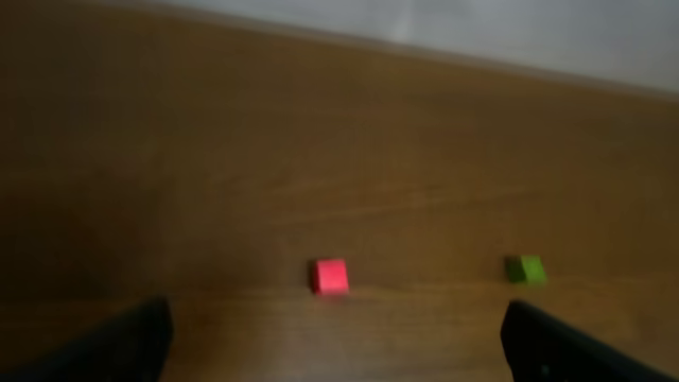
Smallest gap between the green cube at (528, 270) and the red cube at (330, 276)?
About 199 mm.

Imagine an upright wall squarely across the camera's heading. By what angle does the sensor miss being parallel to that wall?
About 57 degrees.

